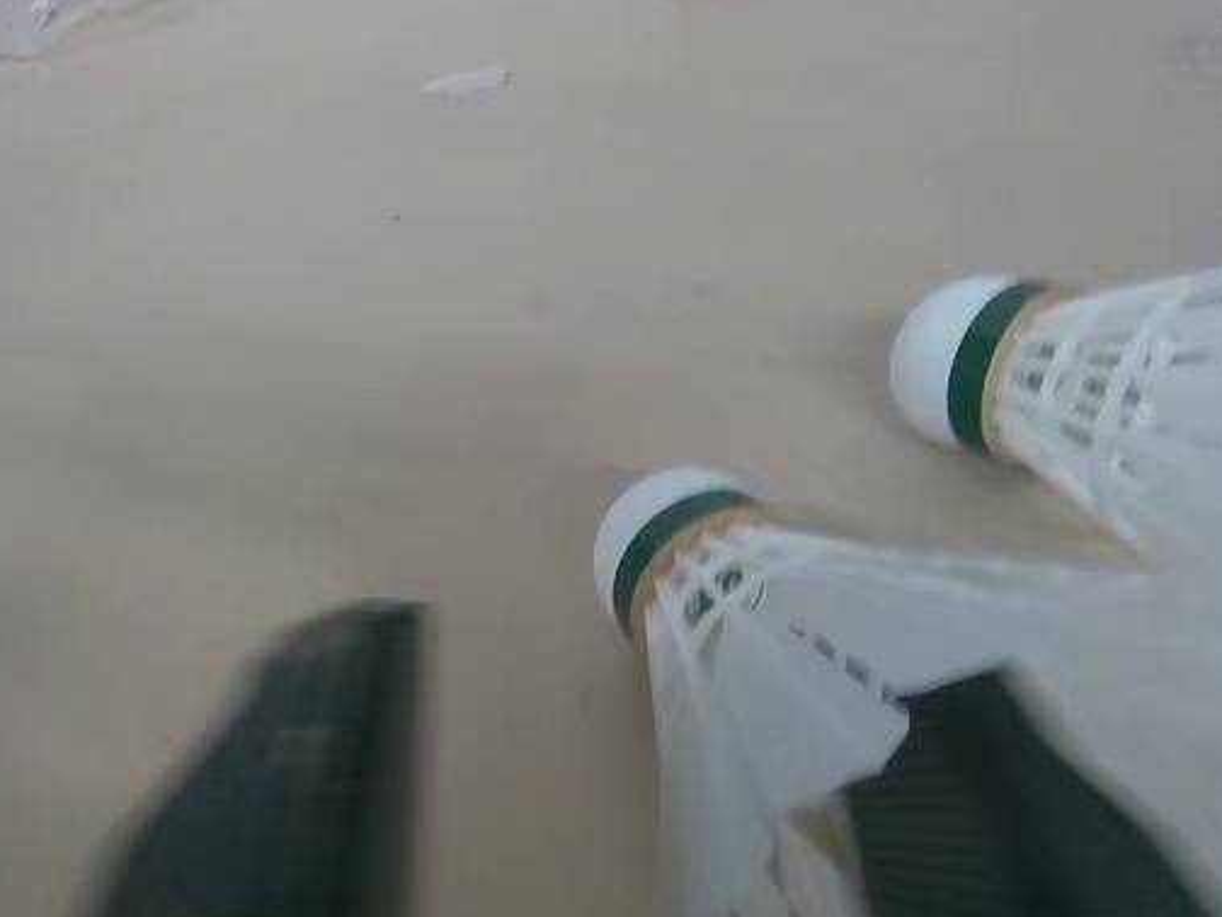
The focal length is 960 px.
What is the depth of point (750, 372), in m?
0.169
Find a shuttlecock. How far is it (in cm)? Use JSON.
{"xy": [1143, 396], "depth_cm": 11.8}
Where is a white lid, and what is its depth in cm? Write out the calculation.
Pixel: (929, 340)
Edge pixels: (913, 425), (965, 281)
Size in the image = sqrt((965 - 913)**2 + (425 - 281)**2) = 153 px
Real size ~ 2.3 cm
Distance from the camera = focal length * real size / size in the image = 960 * 2.3 / 153 = 14.4 cm
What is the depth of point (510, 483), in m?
0.162
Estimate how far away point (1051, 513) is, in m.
0.139
